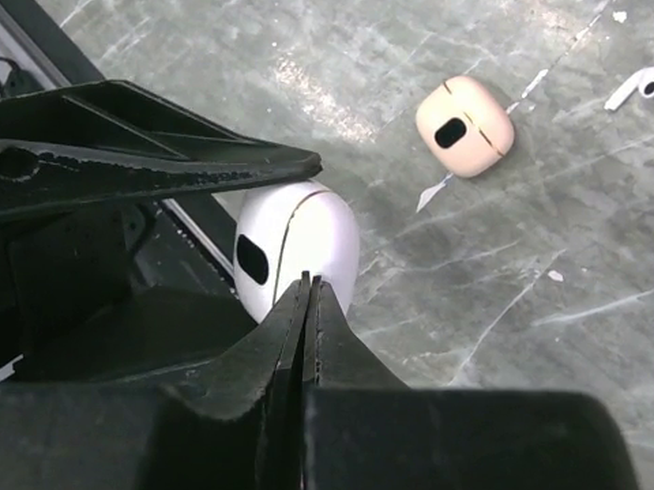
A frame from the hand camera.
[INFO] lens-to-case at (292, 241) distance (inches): 6.0
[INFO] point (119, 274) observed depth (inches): 8.2
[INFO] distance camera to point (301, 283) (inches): 5.6
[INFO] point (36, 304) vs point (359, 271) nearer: point (36, 304)
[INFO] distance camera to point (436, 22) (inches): 12.3
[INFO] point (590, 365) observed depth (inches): 12.1
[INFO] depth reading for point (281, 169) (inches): 6.0
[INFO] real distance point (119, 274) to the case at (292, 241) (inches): 3.6
